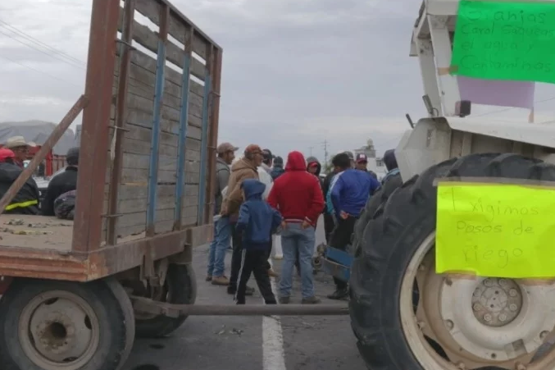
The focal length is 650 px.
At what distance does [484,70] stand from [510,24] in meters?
0.30

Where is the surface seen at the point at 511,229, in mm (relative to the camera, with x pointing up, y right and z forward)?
(-240, 1266, 3469)

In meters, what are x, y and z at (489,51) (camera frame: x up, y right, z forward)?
(0.79, 1.26, 3.79)

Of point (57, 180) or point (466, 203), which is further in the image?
point (57, 180)

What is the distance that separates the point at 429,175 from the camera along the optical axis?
11.5 feet

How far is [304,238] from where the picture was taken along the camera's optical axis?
24.8ft

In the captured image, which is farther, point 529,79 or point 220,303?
point 220,303

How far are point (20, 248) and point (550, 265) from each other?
3077 millimetres

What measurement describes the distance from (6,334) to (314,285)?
5076 millimetres

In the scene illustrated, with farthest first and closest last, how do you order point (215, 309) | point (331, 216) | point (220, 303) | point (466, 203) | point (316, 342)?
point (331, 216), point (220, 303), point (316, 342), point (215, 309), point (466, 203)

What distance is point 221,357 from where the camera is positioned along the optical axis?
5.20m

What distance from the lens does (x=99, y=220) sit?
381 cm

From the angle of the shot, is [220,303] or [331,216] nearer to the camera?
[220,303]

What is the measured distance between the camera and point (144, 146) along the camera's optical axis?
4.38m

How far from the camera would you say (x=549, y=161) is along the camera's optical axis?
379cm

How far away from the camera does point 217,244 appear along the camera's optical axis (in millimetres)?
8746

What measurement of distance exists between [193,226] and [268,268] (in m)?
1.82

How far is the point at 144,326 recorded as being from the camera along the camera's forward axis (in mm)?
5551

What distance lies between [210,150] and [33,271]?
2.32 m

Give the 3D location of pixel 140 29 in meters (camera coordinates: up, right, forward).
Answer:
(1.01, -0.89, 4.23)

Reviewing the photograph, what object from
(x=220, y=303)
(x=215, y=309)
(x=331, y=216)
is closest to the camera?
(x=215, y=309)

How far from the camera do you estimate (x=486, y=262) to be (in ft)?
11.4

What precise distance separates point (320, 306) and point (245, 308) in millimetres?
534
